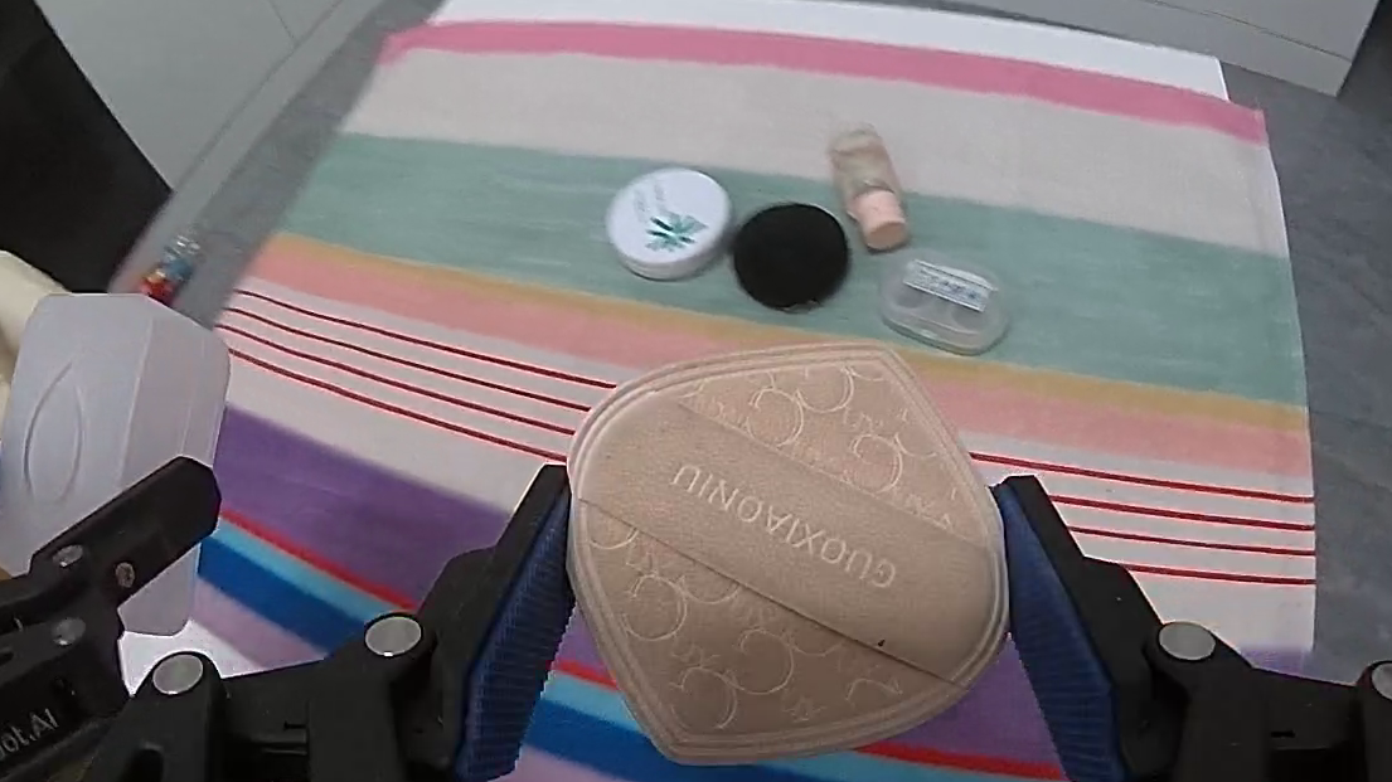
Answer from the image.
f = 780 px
depth reading for the black round puff at pixel (789,258) = 34.6 cm
depth of the small bottle at pixel (868,198) = 34.5 cm
width (the round white compact at pixel (670,223)) = 5.8 cm
the striped cloth at pixel (779,95) camera range = 42.0 cm
the beige powder puff at pixel (779,550)/the round white compact at pixel (670,223) farther from lens = the round white compact
est. distance the round white compact at pixel (670,223) to the black round puff at pixel (789,258) = 5.7 cm
